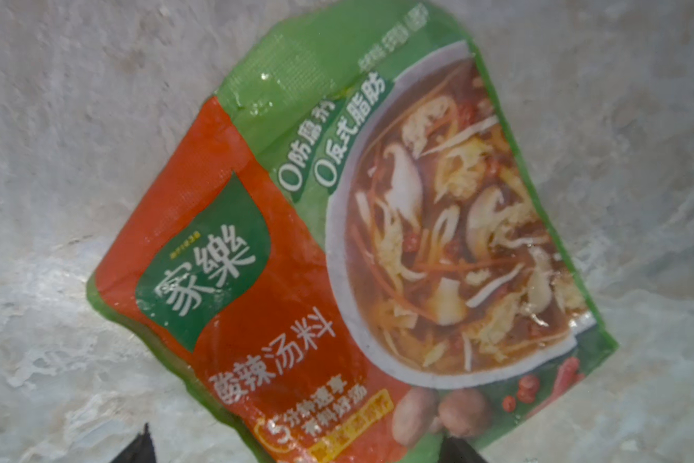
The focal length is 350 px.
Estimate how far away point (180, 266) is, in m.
0.10
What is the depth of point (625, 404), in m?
0.14
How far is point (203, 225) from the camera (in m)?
0.10
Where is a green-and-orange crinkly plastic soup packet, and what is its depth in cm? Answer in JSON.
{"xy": [337, 268], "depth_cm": 10.0}
